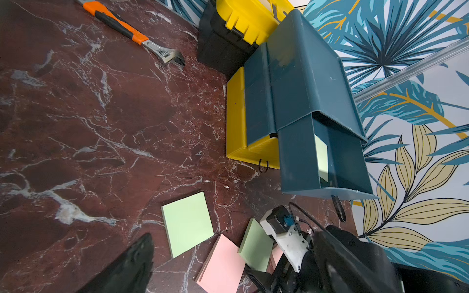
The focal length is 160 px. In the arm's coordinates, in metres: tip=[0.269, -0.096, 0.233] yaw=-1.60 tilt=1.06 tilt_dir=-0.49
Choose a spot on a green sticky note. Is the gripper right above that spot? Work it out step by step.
Green sticky note: at (188, 224)
Where the gripper would land: (144, 231)
Error right in the image ≈ 0.065 m
Error up in the image ≈ 0.010 m
Image right, in the arm's axes = (cos(yaw), sin(yaw)) = (cos(-1.60), sin(-1.60)) = (-0.029, -1.000)
Image up, in the arm's axes = (-sin(yaw), cos(yaw)) = (1.000, -0.029)
Move = error right × image right + error up × image up = 0.065 × (-0.029, -1.000) + 0.010 × (1.000, -0.029) = (0.008, -0.065) m
Target = tip + move = (0.269, -0.096) + (0.008, -0.065) = (0.277, -0.161) m
Length of the move = √(0.008² + (-0.065)²) = 0.065 m
Lined up (within 0.02 m)? 0.065 ≥ 0.02, so no
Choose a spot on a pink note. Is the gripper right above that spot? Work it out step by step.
Pink note: at (218, 278)
Where the gripper would land: (144, 231)
Error right in the image ≈ 0.132 m
Error up in the image ≈ -0.071 m
Image right, in the arm's axes = (cos(yaw), sin(yaw)) = (cos(-1.60), sin(-1.60)) = (-0.029, -1.000)
Image up, in the arm's axes = (-sin(yaw), cos(yaw)) = (1.000, -0.029)
Move = error right × image right + error up × image up = 0.132 × (-0.029, -1.000) + (-0.071) × (1.000, -0.029) = (-0.075, -0.130) m
Target = tip + move = (0.269, -0.096) + (-0.075, -0.130) = (0.194, -0.226) m
Length of the move = √((-0.075)² + (-0.130)²) = 0.150 m
Lined up (within 0.02 m)? 0.150 ≥ 0.02, so no
